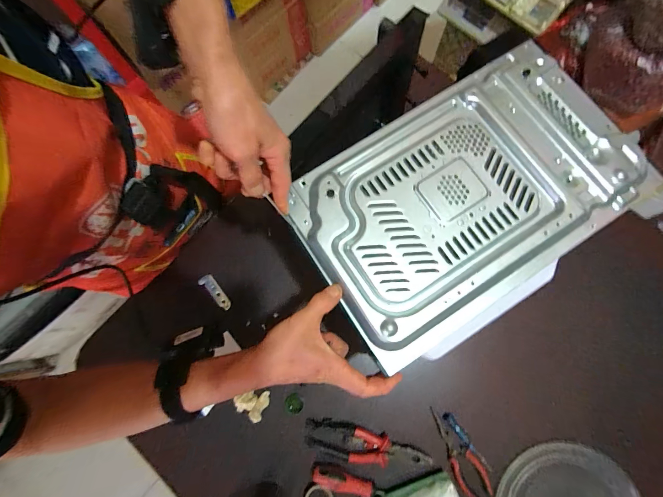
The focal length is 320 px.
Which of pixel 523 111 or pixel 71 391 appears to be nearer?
pixel 71 391

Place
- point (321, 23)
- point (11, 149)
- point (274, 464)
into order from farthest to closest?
1. point (321, 23)
2. point (274, 464)
3. point (11, 149)

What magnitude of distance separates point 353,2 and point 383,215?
5.420ft

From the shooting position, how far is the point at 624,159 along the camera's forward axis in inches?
15.43

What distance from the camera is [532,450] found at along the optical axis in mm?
549

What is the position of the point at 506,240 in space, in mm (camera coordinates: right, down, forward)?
(207, -9, 373)

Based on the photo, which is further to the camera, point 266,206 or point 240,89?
point 266,206

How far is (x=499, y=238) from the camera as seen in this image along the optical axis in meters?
0.38

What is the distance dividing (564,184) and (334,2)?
4.619 ft

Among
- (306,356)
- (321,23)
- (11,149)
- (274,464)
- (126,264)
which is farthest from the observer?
(321,23)

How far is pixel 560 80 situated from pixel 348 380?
47.9 centimetres

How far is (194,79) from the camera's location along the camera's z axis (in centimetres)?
27.8

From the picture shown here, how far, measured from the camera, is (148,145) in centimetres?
43.2

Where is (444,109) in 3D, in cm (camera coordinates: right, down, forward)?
(15.0, -18.4, 41.7)

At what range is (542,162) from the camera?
0.40 m

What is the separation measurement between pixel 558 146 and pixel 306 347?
399 mm

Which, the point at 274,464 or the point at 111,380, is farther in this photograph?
the point at 274,464

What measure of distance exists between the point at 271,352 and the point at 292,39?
149.9 cm

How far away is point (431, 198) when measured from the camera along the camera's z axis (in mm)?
384

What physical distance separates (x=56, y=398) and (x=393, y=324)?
370 mm

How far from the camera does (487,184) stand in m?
0.39

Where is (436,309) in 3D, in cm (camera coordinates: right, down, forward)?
(11.9, 6.8, 35.6)

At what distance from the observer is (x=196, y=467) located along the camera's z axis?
56.1cm
